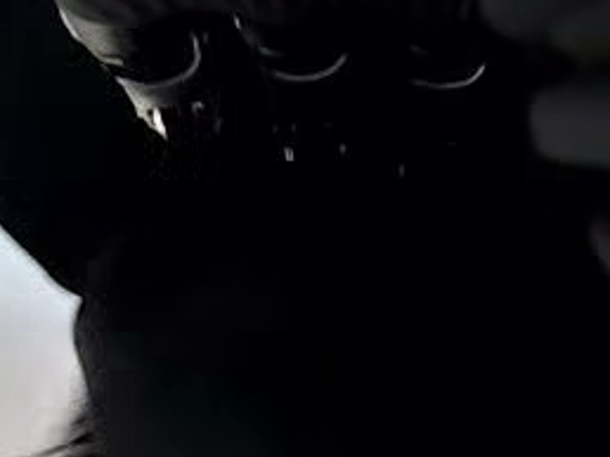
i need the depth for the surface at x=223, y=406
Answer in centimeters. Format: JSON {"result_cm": 11.1}
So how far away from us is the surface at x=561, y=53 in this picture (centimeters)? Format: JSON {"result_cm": 6.7}
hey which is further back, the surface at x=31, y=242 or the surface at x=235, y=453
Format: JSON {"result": "surface at x=31, y=242"}
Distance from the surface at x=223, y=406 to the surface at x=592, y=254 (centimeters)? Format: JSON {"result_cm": 5.9}
